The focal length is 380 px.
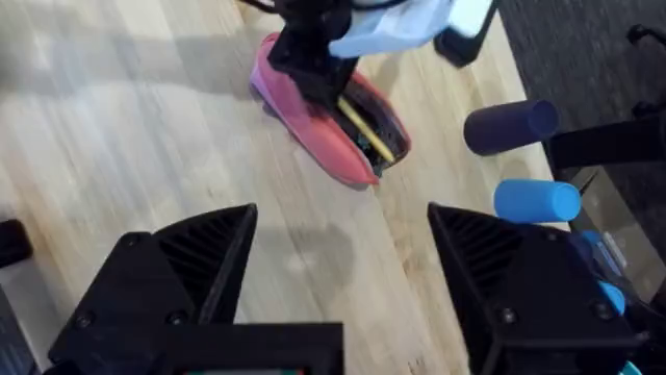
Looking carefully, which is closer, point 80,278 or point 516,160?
point 80,278

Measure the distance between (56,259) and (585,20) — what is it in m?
2.18

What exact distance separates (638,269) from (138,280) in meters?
2.20

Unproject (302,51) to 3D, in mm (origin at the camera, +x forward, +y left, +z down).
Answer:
(341, 32, -117)

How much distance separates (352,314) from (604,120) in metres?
1.85

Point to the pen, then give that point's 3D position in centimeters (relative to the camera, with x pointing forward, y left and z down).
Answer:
(366, 135), at (47.7, -3.7, -5.8)

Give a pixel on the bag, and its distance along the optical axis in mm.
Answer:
(311, 119), 449 mm

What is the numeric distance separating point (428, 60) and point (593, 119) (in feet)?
5.30

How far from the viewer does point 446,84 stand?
0.59 m

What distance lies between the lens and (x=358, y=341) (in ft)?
1.76

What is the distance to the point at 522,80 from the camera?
5.479 ft

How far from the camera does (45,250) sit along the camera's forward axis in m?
0.43

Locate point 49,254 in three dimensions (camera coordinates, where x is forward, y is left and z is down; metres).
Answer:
(0.433, 0.328, 0.083)

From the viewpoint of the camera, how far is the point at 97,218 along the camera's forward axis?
0.45 m

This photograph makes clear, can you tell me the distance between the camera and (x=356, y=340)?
0.54 metres

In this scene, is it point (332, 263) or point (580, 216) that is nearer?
point (332, 263)

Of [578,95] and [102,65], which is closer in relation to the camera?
[102,65]

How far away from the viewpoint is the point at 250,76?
0.51 metres

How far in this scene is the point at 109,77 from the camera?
457 millimetres
